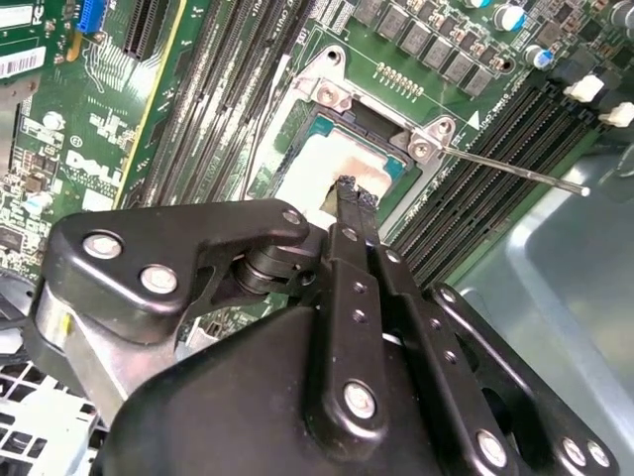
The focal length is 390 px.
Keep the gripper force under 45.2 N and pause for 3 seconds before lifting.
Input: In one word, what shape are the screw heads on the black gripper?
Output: Round
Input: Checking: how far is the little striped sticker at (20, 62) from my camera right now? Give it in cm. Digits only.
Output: 12
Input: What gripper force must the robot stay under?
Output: The gripper force must stay under 45.2 N.
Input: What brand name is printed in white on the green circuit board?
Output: DELL
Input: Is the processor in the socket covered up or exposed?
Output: Exposed
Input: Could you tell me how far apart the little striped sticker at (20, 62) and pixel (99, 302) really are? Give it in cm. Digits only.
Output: 10
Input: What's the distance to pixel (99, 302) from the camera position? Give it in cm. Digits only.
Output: 6
